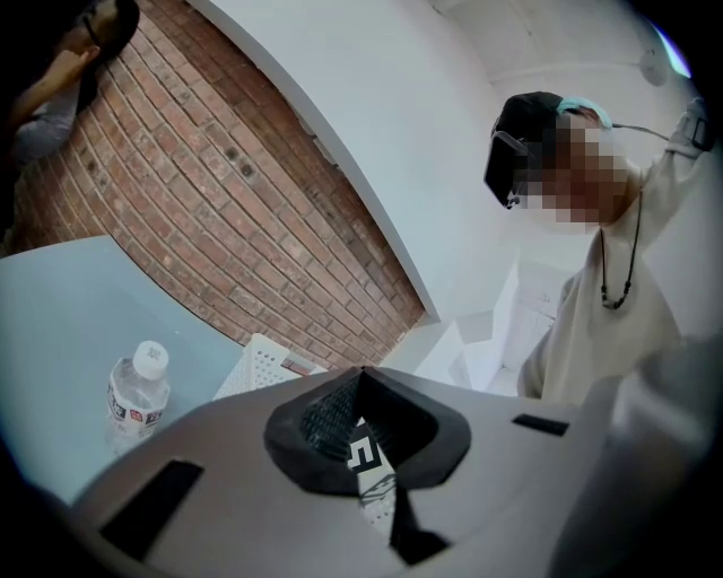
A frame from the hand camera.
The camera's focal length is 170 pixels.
Work out how far the brick wall at x=225, y=191 is from the camera's viewpoint.
A: 697 millimetres
B: 369 millimetres
Answer: B
Work out how far the surface at x=267, y=202 is from the camera's viewpoint.
A: 912 millimetres
B: 3878 millimetres
C: 442 millimetres
D: 1881 millimetres
Answer: C
Work out how far the surface at x=351, y=221 is from the camera's viewpoint.
A: 367 millimetres
B: 605 millimetres
Answer: B
Work out how far the surface at x=434, y=186 is from the camera's viewpoint.
A: 594 millimetres
B: 837 millimetres
Answer: A
Work out how far the surface at x=324, y=130 is from the camera's viewpoint.
A: 236 millimetres
B: 151 millimetres
C: 368 millimetres
Answer: C
Work out how far the surface at x=432, y=176 is from the camera's viewpoint.
A: 317 millimetres
B: 573 millimetres
C: 1036 millimetres
D: 1872 millimetres
Answer: B
depth check: the surface at x=349, y=260 beyond the surface at x=271, y=156?
A: No
B: Yes
Answer: B
